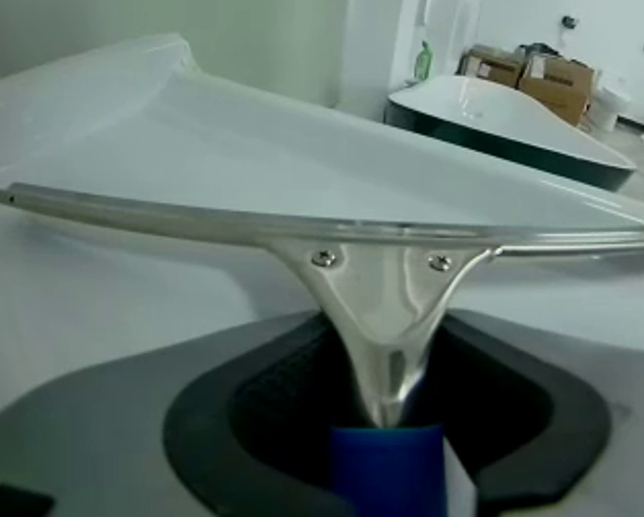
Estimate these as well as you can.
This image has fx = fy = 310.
The scene depth at the blade @ [359, 234] is 109 mm.
Comparing how far point [331, 241] and point [411, 206] are from the camera, the nearer is point [331, 241].
Between point [407, 42] and point [597, 136], the one that lies farther from the camera is point [597, 136].
Comparing how far point [300, 140] and point [374, 72] are from the camera, the farther is point [374, 72].
The distance from the camera to point [320, 263] is 105 mm.
